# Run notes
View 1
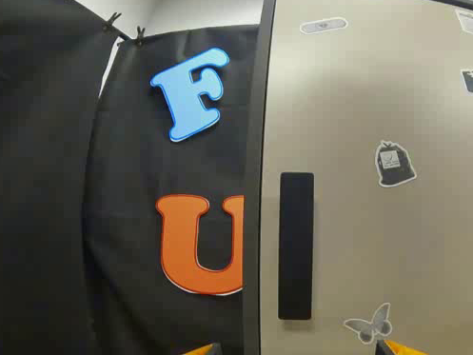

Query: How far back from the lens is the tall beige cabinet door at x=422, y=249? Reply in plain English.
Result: Its depth is about 24.6 centimeters.
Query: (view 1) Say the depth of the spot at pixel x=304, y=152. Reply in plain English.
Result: 29.3 centimeters from the camera.
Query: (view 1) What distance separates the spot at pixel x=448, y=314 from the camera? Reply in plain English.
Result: About 22.2 centimeters.
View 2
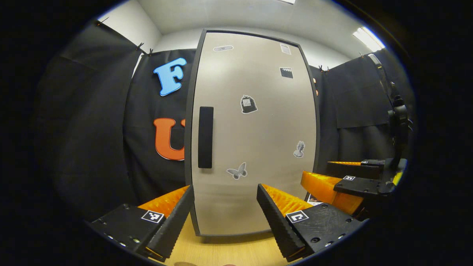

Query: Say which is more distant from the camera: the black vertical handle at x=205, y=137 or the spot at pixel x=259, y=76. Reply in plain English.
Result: The spot at pixel x=259, y=76 is more distant.
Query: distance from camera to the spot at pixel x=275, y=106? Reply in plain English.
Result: I'd estimate 31.8 centimeters.
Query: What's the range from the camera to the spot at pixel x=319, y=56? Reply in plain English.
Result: Depth: 109.8 centimeters.
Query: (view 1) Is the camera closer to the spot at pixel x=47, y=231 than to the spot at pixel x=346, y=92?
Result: no
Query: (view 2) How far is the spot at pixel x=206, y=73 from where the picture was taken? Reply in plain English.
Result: It's roughly 29.3 centimeters from the lens.
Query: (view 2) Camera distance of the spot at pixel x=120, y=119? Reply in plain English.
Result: Close to 56.1 centimeters.
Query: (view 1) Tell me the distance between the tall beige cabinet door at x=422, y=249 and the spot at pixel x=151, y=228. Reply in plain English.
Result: I'd say 68.5 centimeters.
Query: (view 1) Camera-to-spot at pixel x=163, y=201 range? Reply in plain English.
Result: The spot at pixel x=163, y=201 sits about 80.1 centimeters away.
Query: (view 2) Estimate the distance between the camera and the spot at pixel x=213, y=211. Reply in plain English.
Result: Roughly 28.5 centimeters from the viewpoint.
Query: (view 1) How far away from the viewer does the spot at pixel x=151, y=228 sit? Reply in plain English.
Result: 79.1 centimeters from the camera.
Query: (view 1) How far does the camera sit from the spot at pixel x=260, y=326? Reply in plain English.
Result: That's 26.3 centimeters.
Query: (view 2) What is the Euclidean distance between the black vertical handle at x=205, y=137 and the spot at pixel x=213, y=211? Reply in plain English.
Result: Around 23.9 centimeters.
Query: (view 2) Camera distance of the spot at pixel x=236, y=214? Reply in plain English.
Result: I'd say 29.5 centimeters.
